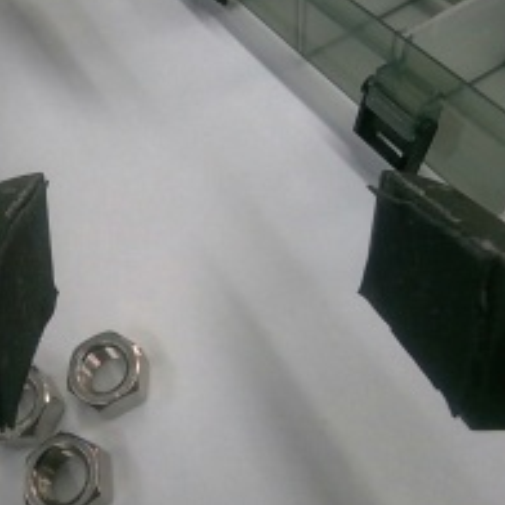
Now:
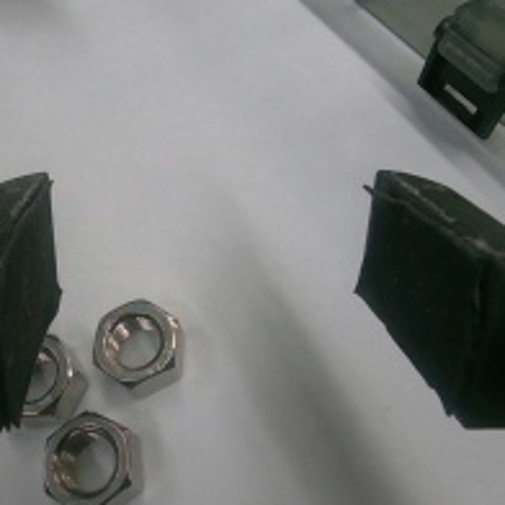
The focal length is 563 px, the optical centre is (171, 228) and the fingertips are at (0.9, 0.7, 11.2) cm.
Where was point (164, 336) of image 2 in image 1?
[129, 363]
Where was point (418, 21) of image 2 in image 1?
[352, 76]
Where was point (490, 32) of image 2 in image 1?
[406, 90]
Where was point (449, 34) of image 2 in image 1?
[373, 91]
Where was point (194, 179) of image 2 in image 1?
[159, 219]
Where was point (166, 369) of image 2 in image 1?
[130, 392]
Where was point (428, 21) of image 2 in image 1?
[360, 76]
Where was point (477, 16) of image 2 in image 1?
[395, 76]
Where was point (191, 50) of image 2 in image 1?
[158, 102]
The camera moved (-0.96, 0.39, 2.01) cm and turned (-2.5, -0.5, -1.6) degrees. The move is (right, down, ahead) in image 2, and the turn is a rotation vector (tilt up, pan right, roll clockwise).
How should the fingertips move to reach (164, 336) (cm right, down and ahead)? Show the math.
Same point in image 1: (129, 363)
Lens distortion: small
With the camera's turn undone = (129, 363) rotated by (2.5, 0.5, 1.6) degrees = (131, 336)
Disparity in x = 131 - 164 = -33 px
Pixels from centre = 131 - 171 = -40 px
Depth = (focal length · move right - pixels from centre · move ahead) / disparity = (563 · (-0.96) - (-40) · 2.01) / (-33) = (-540.48 - (-80.4)) / (-33) = -460.08 / (-33) = 13.9 cm
Right of the camera = (x - centre x) · depth / focal length = (164 - 171) · 13.9 / 563 = -0.2 cm
Down from the camera = (y - centre y) · depth / focal length = (336 - 228) · 13.9 / 563 = 2.7 cm
From the fingertips = (right, down, depth) - fingertips = (-0.2, 2.7, 13.9) - (0.9, 0.7, 11.2) = (-1.1, 2.0, 2.7) cm
Is that point where the fingertips would close? no
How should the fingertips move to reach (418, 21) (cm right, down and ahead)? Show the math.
Same point in image 1: (352, 76)
Lens distortion: small
With the camera's turn undone = (352, 76) rotated by (2.5, 0.5, 1.6) degrees = (364, 54)
Disparity in x = 364 - 418 = -54 px
Pixels from centre = 364 - 171 = 193 px
Depth = (focal length · move right - pixels from centre · move ahead) / disparity = (563 · (-0.96) - 193 · 2.01) / (-54) = (-540.48 - 387.93) / (-54) = -928.41 / (-54) = 17.2 cm
Right of the camera = (x - centre x) · depth / focal length = (418 - 171) · 17.2 / 563 = 7.5 cm
Down from the camera = (y - centre y) · depth / focal length = (21 - 228) · 17.2 / 563 = -6.3 cm
From the fingertips = (right, down, depth) - fingertips = (7.5, -6.3, 17.2) - (0.9, 0.7, 11.2) = (6.6, -7.0, 6.0) cm
Is that point where the fingertips would close? no
